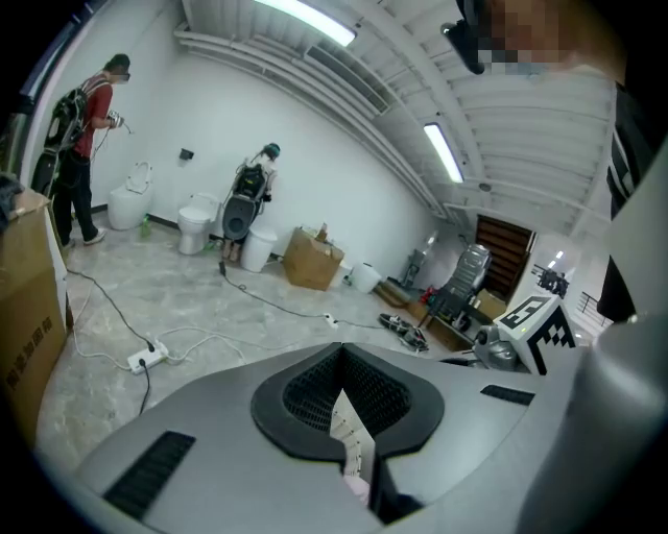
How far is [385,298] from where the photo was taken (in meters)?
3.283

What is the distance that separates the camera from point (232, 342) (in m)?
0.851

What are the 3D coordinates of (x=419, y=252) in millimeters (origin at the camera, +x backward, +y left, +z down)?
(-4112, -2205, -386)

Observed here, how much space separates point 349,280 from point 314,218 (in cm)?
143.1

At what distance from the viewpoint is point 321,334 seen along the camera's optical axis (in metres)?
1.401

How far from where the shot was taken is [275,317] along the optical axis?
1.304 metres

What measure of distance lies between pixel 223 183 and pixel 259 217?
2.337ft

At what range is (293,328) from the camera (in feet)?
4.262

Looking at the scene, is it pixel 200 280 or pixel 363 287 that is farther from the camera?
pixel 363 287

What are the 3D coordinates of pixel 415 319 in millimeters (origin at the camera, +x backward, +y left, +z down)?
(-3031, -1595, 1106)

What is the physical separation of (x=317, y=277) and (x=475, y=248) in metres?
3.150

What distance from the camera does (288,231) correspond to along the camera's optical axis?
247.4cm

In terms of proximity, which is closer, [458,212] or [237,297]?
[237,297]

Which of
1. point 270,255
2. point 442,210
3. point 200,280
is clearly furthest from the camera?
point 442,210

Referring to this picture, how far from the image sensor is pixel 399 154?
7.484 feet

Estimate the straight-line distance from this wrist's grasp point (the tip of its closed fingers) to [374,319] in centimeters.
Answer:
226.9

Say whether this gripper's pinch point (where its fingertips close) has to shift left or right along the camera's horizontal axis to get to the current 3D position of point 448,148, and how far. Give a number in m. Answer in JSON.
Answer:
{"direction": "right", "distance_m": 1.393}

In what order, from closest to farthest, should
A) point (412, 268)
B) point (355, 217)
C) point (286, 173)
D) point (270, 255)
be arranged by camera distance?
1. point (286, 173)
2. point (270, 255)
3. point (355, 217)
4. point (412, 268)

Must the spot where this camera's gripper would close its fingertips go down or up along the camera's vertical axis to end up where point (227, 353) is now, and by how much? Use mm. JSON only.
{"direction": "down", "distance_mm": 466}

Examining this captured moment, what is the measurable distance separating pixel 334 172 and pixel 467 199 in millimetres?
2897

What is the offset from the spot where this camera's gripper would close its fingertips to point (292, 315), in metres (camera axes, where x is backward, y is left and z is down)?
(-1.345, 0.456, 0.417)

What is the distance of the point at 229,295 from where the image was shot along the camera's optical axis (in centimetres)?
122.5

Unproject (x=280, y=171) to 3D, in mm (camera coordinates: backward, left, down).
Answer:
(-2045, 867, -1403)

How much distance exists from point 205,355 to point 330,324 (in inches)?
45.01

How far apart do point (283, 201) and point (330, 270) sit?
128.1 cm

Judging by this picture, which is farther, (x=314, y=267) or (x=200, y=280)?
(x=314, y=267)

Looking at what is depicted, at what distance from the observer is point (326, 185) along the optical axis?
2438 millimetres
